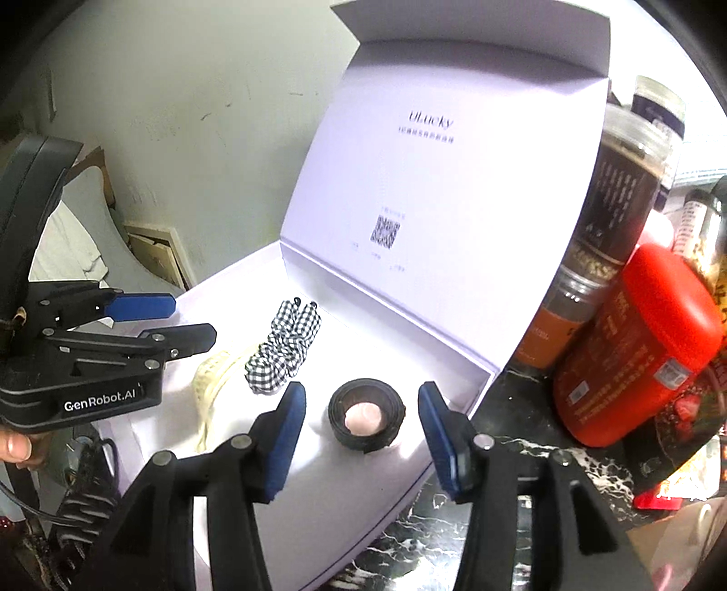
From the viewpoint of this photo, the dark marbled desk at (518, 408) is 7.8 inches away.
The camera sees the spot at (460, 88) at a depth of 5.4 inches.
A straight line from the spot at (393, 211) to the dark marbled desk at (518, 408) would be 7.3 inches long.
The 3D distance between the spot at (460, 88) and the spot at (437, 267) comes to 5.2 inches.
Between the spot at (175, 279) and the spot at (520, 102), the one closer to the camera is the spot at (520, 102).
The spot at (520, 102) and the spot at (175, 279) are 35.8 inches apart.
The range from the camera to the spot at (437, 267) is 6.7 inches.
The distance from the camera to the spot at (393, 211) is 7.2 inches.
